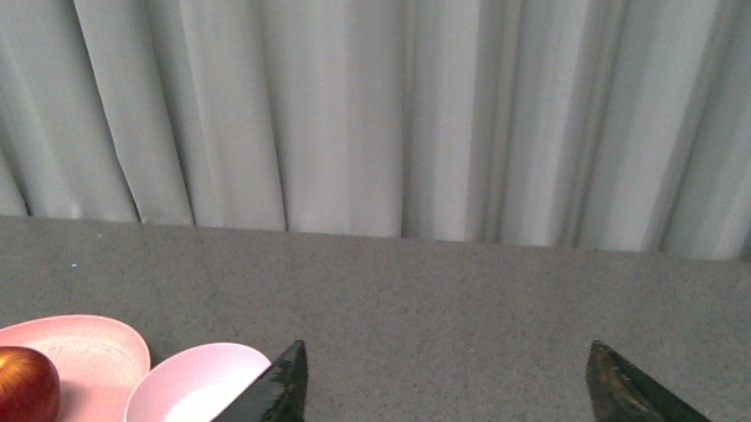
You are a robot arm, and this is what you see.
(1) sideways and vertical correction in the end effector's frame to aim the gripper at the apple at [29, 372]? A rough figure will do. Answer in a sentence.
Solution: Move the gripper 0.30 m to the left and 0.22 m down.
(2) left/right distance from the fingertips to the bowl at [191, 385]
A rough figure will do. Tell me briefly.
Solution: Estimate: 0.19 m to the left.
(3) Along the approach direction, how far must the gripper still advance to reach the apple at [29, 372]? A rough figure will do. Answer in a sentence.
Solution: I'd say 0.21 m.
